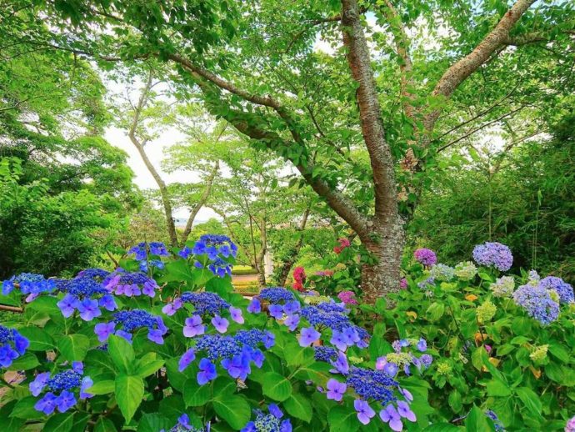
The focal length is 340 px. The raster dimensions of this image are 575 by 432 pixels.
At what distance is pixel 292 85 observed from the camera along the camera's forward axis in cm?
285

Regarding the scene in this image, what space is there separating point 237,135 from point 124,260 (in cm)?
831

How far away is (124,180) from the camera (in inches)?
396

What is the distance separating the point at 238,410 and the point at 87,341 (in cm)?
38

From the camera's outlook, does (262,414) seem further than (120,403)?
Yes

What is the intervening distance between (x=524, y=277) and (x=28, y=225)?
711cm

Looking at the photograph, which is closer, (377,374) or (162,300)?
(377,374)

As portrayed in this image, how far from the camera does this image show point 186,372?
74 centimetres

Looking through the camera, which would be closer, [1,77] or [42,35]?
[42,35]

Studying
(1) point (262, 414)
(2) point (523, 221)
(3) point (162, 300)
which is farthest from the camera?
(2) point (523, 221)

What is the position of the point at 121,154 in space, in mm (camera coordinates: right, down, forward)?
(-5048, -1860, 10445)

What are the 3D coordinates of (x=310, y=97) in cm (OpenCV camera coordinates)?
(18, -95, 277)

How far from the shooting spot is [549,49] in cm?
302

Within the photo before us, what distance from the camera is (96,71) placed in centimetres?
887

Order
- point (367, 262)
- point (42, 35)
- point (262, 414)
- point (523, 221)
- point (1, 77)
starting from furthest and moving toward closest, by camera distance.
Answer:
point (1, 77), point (42, 35), point (523, 221), point (367, 262), point (262, 414)

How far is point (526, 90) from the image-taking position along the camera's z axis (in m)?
3.75

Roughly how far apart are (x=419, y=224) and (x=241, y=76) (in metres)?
3.02

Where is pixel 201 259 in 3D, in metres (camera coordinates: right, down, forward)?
(-0.31, 0.16, 1.22)

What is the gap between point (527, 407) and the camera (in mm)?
970

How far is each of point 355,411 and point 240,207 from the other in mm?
8329

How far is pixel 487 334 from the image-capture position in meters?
1.41

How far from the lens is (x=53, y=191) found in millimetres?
8852

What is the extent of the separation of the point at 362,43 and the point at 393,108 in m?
0.45
